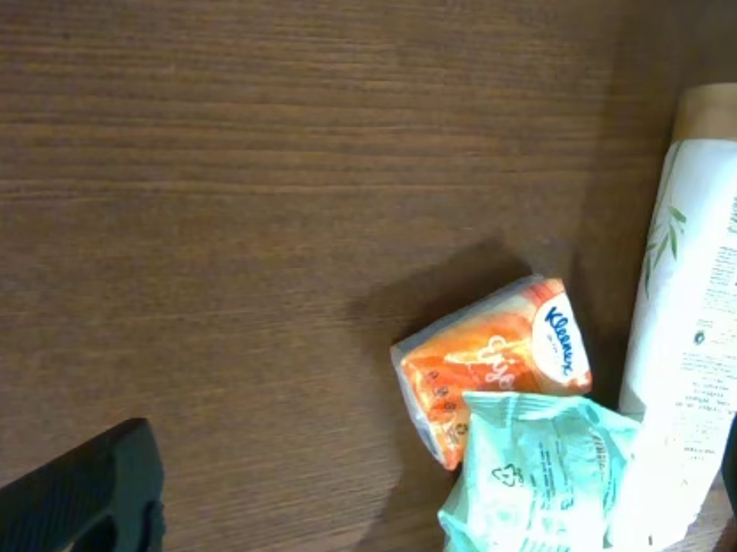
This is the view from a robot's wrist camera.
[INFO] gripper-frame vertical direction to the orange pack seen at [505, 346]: down
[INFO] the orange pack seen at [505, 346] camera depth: 22.6 centimetres
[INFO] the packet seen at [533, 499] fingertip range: 13.7 centimetres
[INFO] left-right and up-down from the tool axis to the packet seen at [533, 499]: right by 3.3 centimetres, then down by 10.7 centimetres
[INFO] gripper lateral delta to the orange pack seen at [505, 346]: right by 2.4 centimetres
